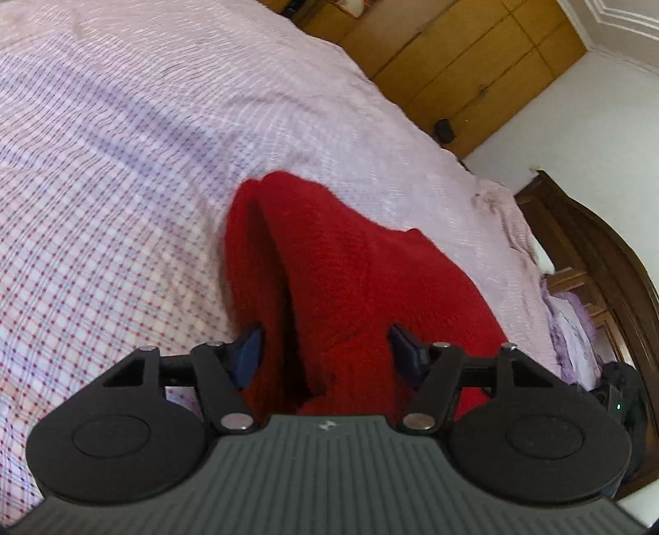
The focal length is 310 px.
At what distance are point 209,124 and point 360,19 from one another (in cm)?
244.8

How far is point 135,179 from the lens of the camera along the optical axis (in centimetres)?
16.4

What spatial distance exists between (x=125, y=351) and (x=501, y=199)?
60.98 inches

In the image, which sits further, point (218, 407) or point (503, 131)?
point (503, 131)

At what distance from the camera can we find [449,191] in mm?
813

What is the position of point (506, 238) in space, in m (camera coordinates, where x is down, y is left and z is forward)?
(-0.102, -0.715, 1.132)

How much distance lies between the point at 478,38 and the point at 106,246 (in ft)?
9.27

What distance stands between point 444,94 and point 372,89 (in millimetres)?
1582

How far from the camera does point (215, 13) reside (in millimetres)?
465

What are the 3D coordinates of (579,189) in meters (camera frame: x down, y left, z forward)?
(-0.478, -1.585, 1.478)

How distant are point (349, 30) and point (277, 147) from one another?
95.52 inches

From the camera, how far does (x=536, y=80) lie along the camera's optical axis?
1.99 m

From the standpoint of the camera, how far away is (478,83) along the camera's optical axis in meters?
2.10

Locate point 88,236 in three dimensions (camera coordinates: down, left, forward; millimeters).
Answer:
(-14, 132, 127)

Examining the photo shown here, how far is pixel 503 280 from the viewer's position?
68.8cm

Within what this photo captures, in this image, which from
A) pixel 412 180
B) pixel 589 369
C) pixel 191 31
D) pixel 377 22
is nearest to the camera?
pixel 191 31

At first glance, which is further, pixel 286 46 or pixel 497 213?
pixel 497 213

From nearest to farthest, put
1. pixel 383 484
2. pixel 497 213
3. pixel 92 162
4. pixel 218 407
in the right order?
pixel 383 484 < pixel 218 407 < pixel 92 162 < pixel 497 213

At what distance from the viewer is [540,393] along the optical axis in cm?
6.1

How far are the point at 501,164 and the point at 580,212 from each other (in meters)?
0.95

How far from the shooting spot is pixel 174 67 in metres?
0.26

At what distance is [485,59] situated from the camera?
6.394 feet

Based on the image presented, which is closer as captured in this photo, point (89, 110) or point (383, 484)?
point (383, 484)
